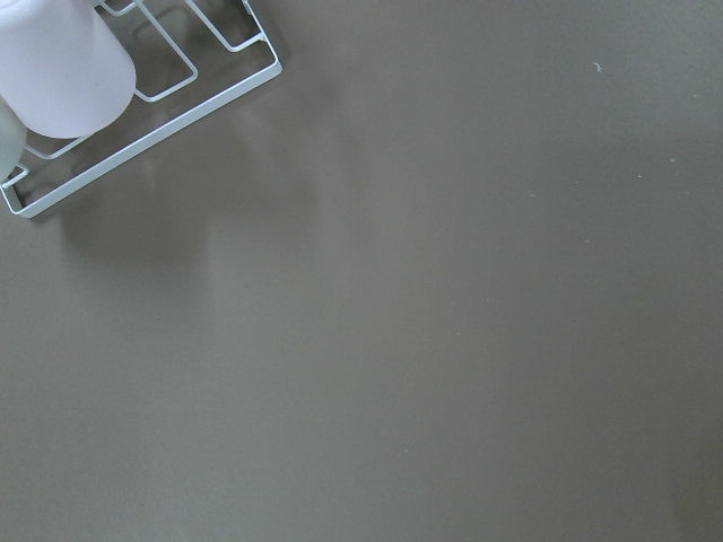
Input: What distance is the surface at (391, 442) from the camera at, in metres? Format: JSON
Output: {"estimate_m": 0.363}
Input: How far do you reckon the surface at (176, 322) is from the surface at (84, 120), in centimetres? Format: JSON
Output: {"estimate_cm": 15.1}
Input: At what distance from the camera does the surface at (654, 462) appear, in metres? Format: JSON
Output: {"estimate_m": 0.346}
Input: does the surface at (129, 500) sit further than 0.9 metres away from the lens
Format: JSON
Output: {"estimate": false}
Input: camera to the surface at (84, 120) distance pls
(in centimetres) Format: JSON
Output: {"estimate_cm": 30.2}
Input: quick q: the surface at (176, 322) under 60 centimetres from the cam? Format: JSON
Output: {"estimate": true}
